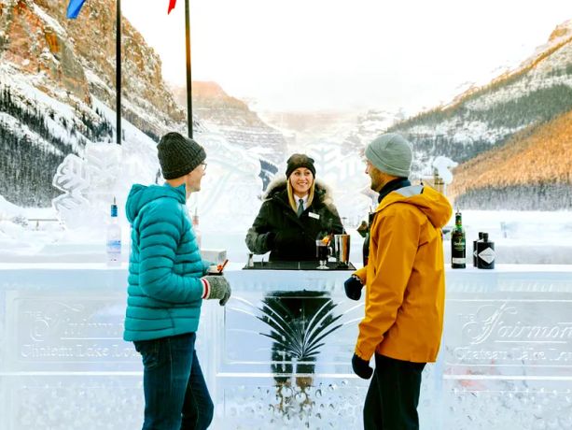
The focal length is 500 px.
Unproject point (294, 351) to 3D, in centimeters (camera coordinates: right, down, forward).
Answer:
(4, 57, 210)

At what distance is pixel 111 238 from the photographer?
2245 mm

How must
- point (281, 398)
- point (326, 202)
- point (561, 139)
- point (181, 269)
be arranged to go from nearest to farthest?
point (181, 269), point (281, 398), point (326, 202), point (561, 139)

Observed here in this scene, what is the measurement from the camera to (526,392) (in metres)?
2.09

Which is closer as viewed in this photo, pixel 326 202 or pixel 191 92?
pixel 326 202

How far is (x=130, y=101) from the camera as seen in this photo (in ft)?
11.2

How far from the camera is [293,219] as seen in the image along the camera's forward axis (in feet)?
8.64

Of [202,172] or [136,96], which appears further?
[136,96]

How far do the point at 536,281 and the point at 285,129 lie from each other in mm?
1943

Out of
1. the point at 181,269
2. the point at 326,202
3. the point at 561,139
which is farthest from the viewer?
the point at 561,139

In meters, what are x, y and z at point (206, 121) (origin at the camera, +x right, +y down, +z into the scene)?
(-0.54, -0.64, 3.42)

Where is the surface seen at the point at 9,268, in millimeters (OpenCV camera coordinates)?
(-1197, 233, 2175)

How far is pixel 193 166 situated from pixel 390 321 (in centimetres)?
74

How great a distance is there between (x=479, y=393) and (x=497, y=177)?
5.50ft

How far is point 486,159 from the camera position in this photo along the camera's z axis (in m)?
3.32

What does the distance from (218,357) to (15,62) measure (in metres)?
2.51

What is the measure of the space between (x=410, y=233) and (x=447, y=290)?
2.71 ft

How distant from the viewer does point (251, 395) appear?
82.4 inches

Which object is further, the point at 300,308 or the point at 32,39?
the point at 32,39

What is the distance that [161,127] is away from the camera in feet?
11.2

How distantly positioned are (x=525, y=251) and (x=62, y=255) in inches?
116

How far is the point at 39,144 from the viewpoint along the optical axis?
131 inches

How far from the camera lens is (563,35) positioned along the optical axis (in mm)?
3280
